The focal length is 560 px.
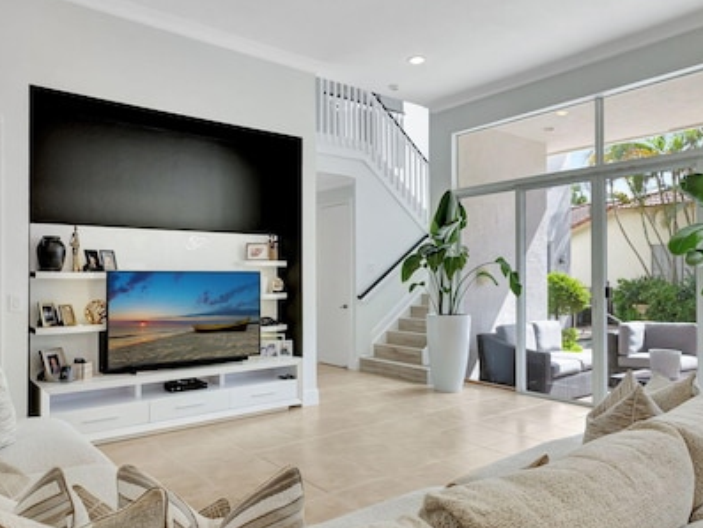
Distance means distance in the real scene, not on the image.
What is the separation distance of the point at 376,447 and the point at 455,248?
112 inches

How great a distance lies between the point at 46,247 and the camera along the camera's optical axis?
12.7 ft

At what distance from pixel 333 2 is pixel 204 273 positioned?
2319mm

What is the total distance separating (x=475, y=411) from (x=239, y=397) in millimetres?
2107

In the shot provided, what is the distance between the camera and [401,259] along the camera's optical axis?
7919mm

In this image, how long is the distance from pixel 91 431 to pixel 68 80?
2512 mm

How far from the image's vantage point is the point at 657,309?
16.0ft

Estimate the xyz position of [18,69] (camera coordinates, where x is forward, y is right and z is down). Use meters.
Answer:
(3.70, -2.26, -1.31)

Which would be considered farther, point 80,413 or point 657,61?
point 657,61

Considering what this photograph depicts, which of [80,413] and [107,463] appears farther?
[80,413]

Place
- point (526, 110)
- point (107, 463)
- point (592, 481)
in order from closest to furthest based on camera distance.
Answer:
point (592, 481) < point (107, 463) < point (526, 110)

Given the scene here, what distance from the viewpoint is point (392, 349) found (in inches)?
281

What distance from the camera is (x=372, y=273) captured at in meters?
7.68

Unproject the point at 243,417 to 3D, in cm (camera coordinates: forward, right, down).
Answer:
(468, -92, 130)

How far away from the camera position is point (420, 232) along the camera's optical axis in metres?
8.39

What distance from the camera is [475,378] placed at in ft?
21.2

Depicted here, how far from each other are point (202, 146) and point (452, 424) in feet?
10.6

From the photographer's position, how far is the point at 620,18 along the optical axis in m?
4.48

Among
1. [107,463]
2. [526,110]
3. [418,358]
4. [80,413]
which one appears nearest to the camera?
[107,463]

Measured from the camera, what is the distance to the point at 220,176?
5.03 metres

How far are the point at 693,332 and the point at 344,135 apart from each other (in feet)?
15.0

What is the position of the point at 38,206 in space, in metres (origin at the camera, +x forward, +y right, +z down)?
(4.05, -2.33, -0.43)

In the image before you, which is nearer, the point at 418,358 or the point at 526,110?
the point at 526,110
